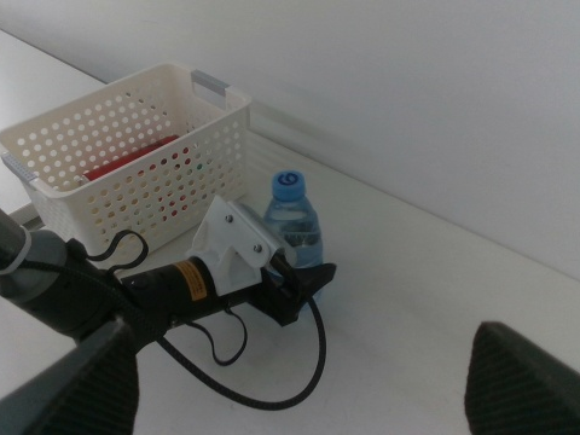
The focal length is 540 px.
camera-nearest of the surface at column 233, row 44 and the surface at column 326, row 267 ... the surface at column 326, row 267
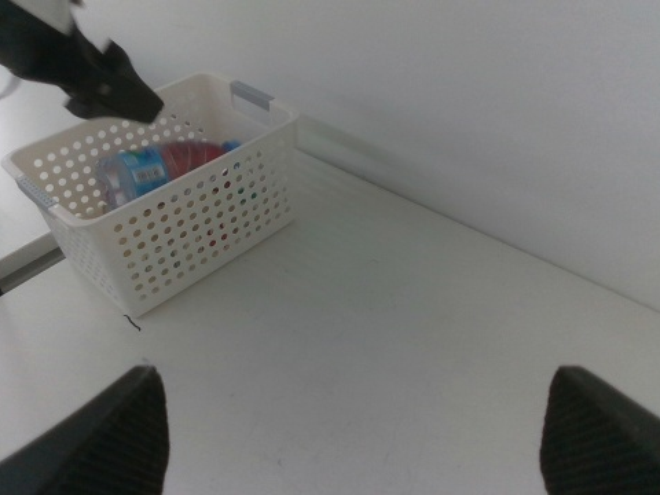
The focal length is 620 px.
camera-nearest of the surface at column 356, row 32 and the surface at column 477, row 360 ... the surface at column 477, row 360
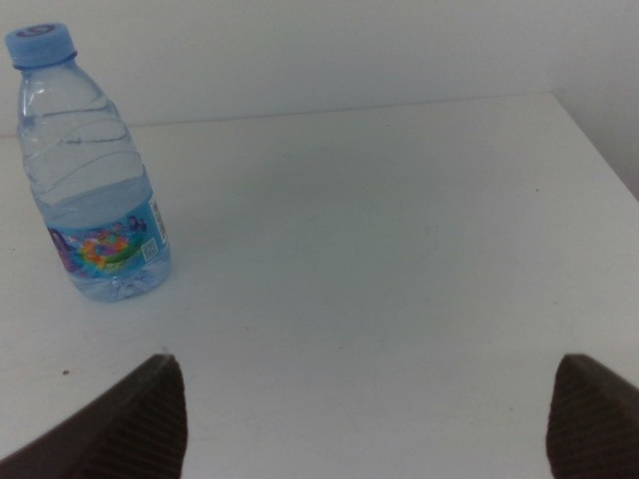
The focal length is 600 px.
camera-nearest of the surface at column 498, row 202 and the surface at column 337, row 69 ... the surface at column 498, row 202
